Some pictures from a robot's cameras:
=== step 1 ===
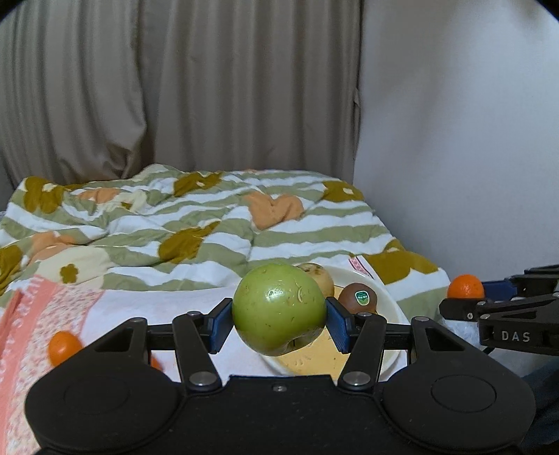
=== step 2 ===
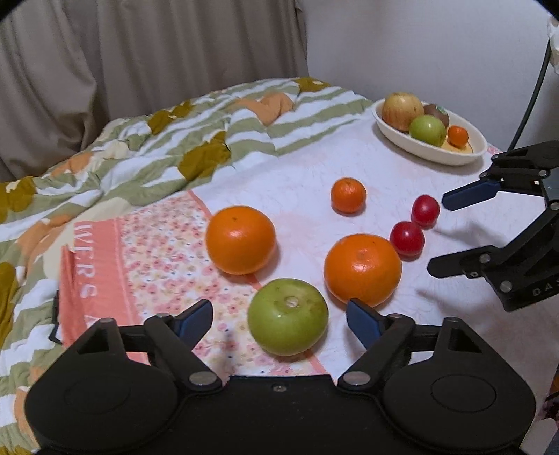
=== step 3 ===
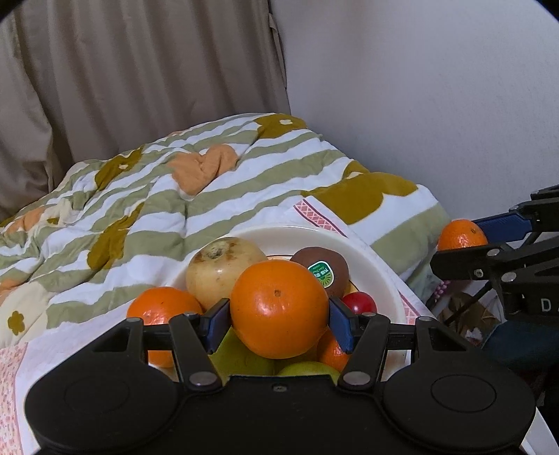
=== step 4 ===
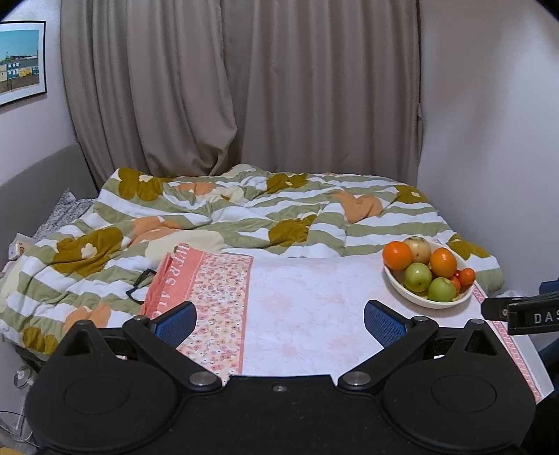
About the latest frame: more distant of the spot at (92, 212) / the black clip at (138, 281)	The spot at (92, 212).
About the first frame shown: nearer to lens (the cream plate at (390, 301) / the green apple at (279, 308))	The green apple.
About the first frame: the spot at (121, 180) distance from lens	118.6 centimeters.
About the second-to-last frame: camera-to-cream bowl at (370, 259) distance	21.5 centimeters.
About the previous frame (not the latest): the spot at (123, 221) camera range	61.0 centimeters.
